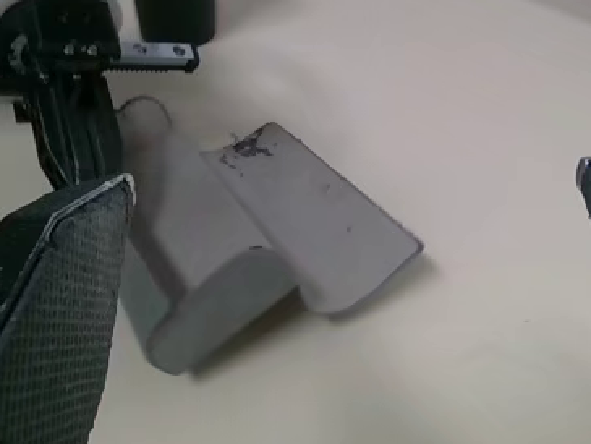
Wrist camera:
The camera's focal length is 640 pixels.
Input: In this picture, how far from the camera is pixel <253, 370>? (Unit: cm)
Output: 25.0 cm
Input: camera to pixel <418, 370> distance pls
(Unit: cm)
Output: 25.1 cm
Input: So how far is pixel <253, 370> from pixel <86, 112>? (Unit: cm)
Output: 12.8 cm
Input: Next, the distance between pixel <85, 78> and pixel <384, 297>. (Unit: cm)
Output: 16.0 cm
